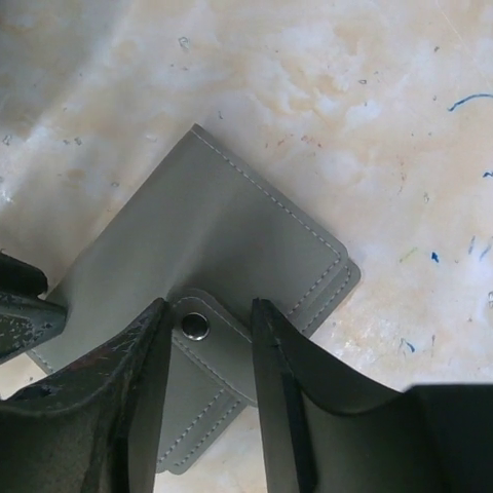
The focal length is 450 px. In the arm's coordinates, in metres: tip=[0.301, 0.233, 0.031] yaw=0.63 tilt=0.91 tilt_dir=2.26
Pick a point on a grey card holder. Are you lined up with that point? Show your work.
Grey card holder: at (210, 243)
Spot straight below the gripper: (216, 306)
Offset right in the image ≈ -0.003 m
Offset up in the image ≈ 0.023 m
Image right, in the arm's axes = (cos(yaw), sin(yaw)) = (cos(0.63), sin(0.63)) = (0.808, 0.589)
Image up, in the arm's axes = (-sin(yaw), cos(yaw)) = (-0.589, 0.808)
Move = offset right * image right + offset up * image up = -0.003 * (0.808, 0.589) + 0.023 * (-0.589, 0.808) = (-0.016, 0.017) m
Target = tip + move = (0.301, 0.233) + (-0.016, 0.017) = (0.285, 0.250) m
Distance to move = sqrt((-0.016)^2 + 0.017^2) = 0.023 m
Lined up (within 0.02 m)? 0.023 >= 0.02, so no
